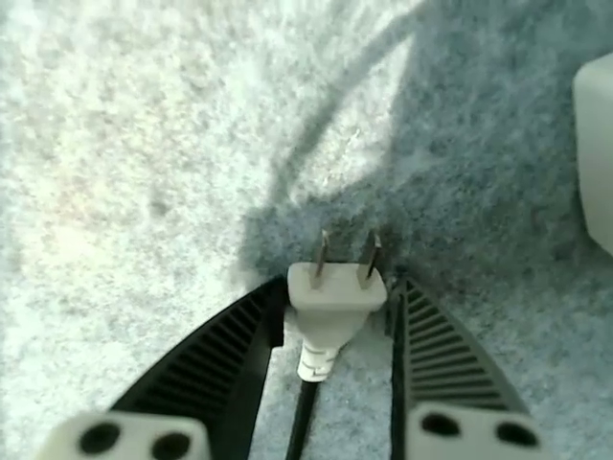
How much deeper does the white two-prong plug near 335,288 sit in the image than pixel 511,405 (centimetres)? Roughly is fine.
3 cm
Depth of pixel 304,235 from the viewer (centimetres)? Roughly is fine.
11 cm
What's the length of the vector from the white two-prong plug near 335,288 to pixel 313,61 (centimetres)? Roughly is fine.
5 cm
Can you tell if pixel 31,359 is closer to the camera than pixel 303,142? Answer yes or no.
no
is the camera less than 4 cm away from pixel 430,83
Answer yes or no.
no
